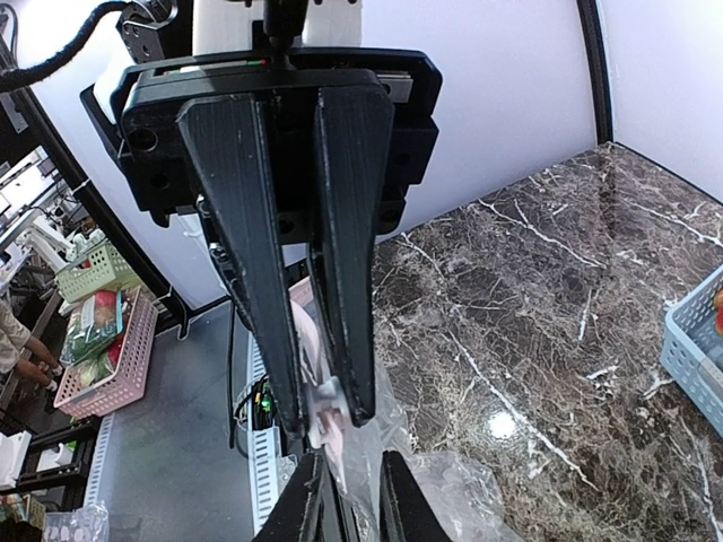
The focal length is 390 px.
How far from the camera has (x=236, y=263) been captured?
7.7cm

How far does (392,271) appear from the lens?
645 mm

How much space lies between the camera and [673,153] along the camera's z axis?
529 millimetres

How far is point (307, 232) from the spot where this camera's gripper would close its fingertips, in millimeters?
78

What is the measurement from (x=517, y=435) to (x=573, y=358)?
116mm

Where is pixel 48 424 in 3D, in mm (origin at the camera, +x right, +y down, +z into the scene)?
(-2153, 1081, 2015)

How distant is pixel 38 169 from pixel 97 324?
4.026 metres

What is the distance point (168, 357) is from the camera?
70.7cm

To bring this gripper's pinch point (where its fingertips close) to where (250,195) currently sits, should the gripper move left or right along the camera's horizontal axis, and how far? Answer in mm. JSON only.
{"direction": "left", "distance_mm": 22}

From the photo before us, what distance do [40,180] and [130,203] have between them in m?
3.991

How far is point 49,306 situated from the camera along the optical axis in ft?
10.038

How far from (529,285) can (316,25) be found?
493mm

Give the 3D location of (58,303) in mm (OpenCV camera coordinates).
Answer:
(-3016, 323, 3192)

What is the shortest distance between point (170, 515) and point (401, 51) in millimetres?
590

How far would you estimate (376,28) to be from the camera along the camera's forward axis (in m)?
0.541

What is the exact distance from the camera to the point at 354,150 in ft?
0.287

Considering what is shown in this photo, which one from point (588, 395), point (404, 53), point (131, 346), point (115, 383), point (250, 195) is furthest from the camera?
point (131, 346)

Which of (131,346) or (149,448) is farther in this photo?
(131,346)

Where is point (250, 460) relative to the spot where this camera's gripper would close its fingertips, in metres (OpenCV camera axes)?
(-0.135, 0.199, 0.370)

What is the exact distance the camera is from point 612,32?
52.9 cm

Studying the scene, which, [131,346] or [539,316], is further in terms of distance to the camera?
[131,346]

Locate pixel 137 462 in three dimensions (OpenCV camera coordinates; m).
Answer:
(-0.357, 0.318, 0.525)

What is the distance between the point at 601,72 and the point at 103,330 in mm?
1151

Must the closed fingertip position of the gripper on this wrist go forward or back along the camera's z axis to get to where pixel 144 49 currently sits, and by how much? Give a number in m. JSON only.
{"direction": "forward", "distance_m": 0.079}

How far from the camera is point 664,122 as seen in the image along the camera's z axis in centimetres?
51.7

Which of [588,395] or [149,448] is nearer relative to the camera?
[588,395]

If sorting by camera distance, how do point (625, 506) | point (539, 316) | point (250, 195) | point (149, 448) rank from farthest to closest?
1. point (149, 448)
2. point (539, 316)
3. point (625, 506)
4. point (250, 195)
